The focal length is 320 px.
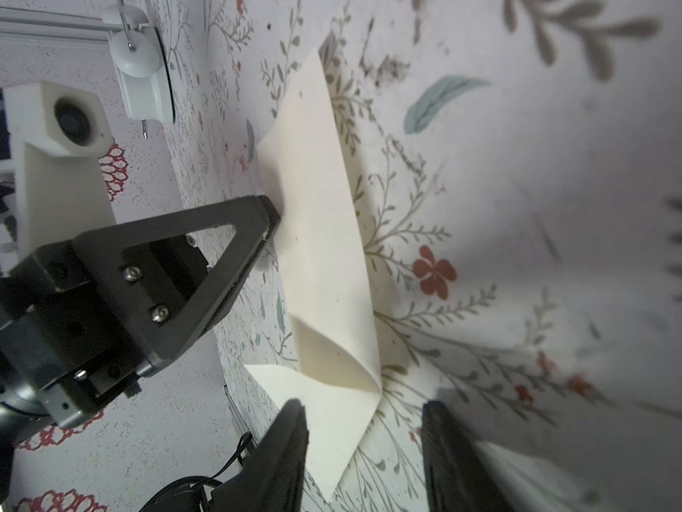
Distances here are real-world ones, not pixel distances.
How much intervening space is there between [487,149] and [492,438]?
0.216 ft

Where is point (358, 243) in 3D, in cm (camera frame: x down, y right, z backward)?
(-0.4, 0.7, -11.0)

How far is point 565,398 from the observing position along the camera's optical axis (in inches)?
2.34

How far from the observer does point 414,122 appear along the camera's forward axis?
0.076 metres

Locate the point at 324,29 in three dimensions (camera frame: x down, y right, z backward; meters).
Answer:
(-0.068, -0.005, -0.099)

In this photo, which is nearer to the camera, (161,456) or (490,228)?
(490,228)

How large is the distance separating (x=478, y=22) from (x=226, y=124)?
0.210 meters

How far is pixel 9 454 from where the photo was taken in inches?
7.22

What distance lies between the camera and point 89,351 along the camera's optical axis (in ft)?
0.469

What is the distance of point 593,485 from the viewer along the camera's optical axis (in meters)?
0.059

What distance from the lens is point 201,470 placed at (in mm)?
740

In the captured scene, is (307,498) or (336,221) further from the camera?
(307,498)

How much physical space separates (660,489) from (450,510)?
0.127ft

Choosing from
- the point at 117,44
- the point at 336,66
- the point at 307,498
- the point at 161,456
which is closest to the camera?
the point at 336,66

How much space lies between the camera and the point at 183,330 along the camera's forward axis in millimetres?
153

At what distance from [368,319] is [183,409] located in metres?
0.756

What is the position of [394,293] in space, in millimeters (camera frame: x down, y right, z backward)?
(11, 17, -101)

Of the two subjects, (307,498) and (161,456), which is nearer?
(307,498)

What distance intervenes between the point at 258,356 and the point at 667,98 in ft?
1.103

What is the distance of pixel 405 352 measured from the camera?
0.339 ft

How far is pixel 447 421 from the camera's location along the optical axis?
83mm

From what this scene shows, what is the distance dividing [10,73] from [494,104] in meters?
0.880

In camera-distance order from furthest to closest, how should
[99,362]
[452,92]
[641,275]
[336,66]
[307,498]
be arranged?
[307,498] → [99,362] → [336,66] → [452,92] → [641,275]
